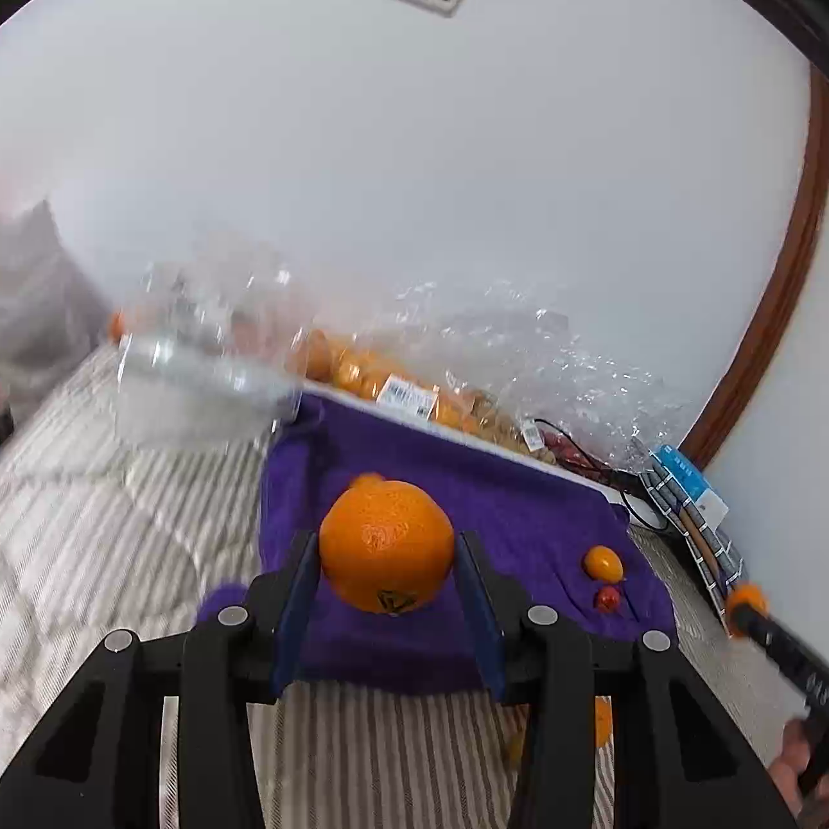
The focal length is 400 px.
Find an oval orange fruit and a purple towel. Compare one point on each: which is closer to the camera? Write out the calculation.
Oval orange fruit: pixel (383, 537), depth ~ 10.8 cm
Purple towel: pixel (537, 523), depth ~ 35.6 cm
Comparison: 10.8 < 35.6
Closer to the camera: oval orange fruit
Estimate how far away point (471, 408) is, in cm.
43.8
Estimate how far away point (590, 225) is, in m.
0.415
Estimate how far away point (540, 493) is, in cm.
38.0
